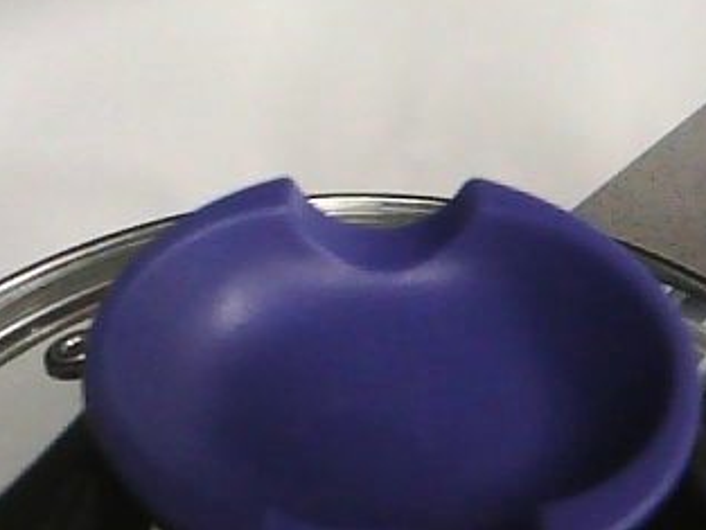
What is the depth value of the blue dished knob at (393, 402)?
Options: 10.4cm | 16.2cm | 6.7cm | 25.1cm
10.4cm
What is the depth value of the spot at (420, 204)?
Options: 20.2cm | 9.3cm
20.2cm
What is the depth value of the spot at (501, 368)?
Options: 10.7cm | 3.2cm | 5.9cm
10.7cm
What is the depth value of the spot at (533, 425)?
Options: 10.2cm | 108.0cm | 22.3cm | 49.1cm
10.2cm
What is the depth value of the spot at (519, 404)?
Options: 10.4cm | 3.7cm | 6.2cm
10.4cm
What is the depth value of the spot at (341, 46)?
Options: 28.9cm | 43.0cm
43.0cm
